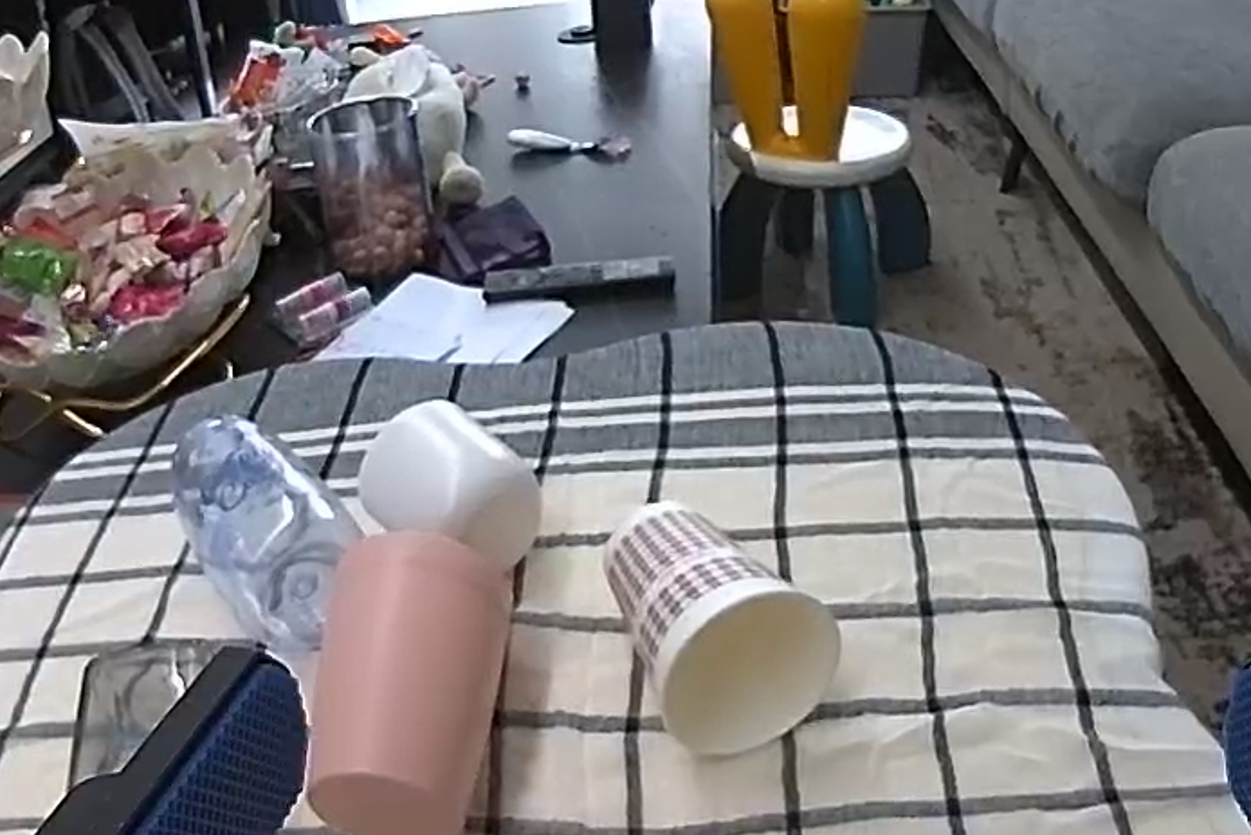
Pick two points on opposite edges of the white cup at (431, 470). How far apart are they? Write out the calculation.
Actual size ≈ 8.3 cm
Edges: (368, 449), (542, 509)
Size in pixels = √((542 - 368)² + (509 - 449)²) = 184 px
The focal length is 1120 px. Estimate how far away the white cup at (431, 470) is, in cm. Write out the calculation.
Distance from the camera = focal length × actual size / size in pixels = 1120 × 8.3 / 184 = 50.5 cm
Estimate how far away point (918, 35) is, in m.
2.394
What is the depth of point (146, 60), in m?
2.299
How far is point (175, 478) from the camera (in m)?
0.475
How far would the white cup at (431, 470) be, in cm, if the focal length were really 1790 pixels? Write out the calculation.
Distance from the camera = focal length × actual size / size in pixels = 1790 × 8.3 / 184 = 80.7 cm
